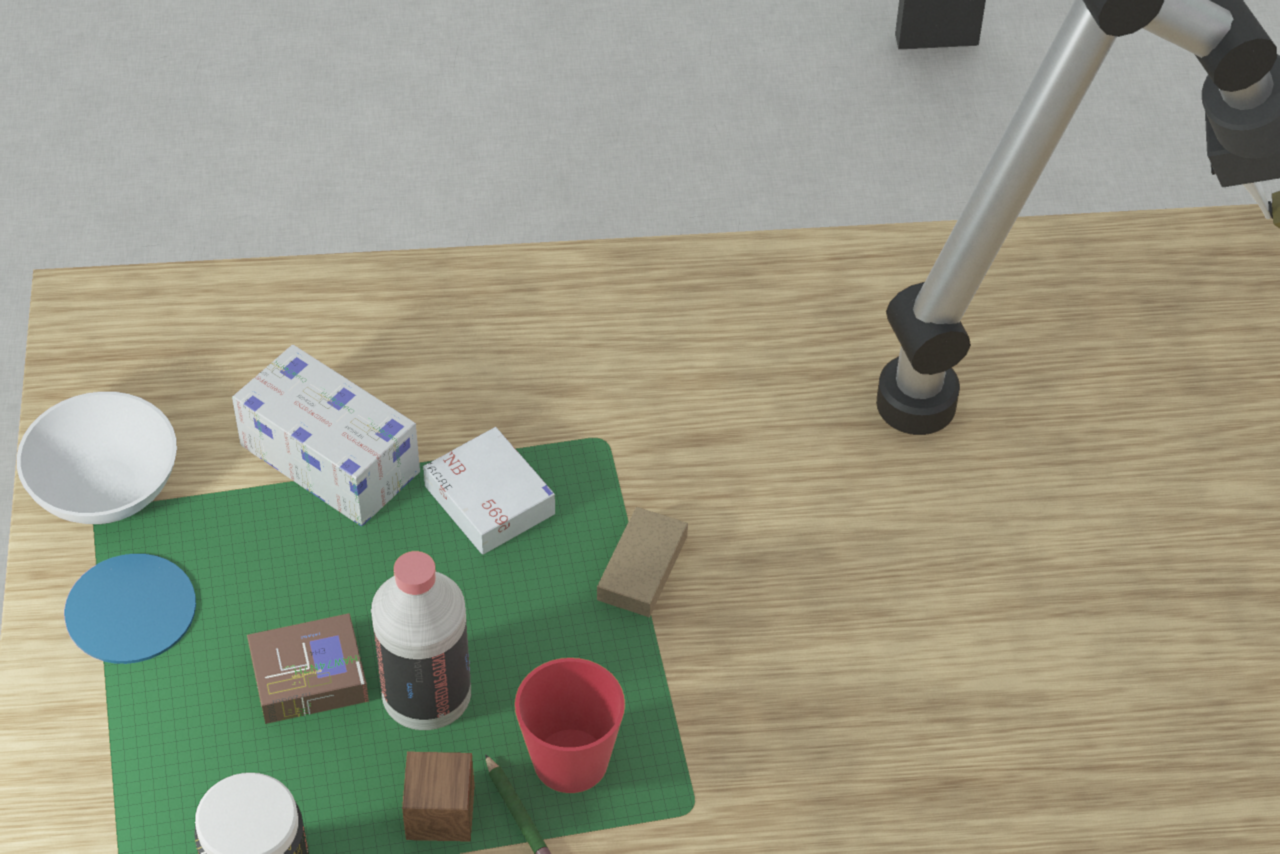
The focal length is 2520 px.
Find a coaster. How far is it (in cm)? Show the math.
Pixel: (130, 608)
Endpoints: (66, 626), (193, 590)
Size in the image = √((193 - 66)² + (626 - 590)²) = 132 px
Physical size ≈ 10.4 cm
Distance = focal length × physical size / size in the image = 2520 × 10.4 / 132 = 198.5 cm
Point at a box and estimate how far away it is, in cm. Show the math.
Pixel: (489, 490)
Endpoints: (456, 449), (523, 531)
Size in the image = √((523 - 456)² + (531 - 449)²) = 106 px
Physical size ≈ 9.2 cm
Distance = focal length × physical size / size in the image = 2520 × 9.2 / 106 = 218.7 cm
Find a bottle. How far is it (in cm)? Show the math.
Pixel: (422, 645)
Endpoints: (376, 645), (467, 636)
Size in the image = √((467 - 376)² + (645 - 636)²) = 91 px
Physical size ≈ 6.9 cm
Distance = focal length × physical size / size in the image = 2520 × 6.9 / 91 = 191.1 cm
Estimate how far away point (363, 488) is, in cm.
204.5
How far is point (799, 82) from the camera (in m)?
3.39
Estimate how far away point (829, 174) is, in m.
3.28
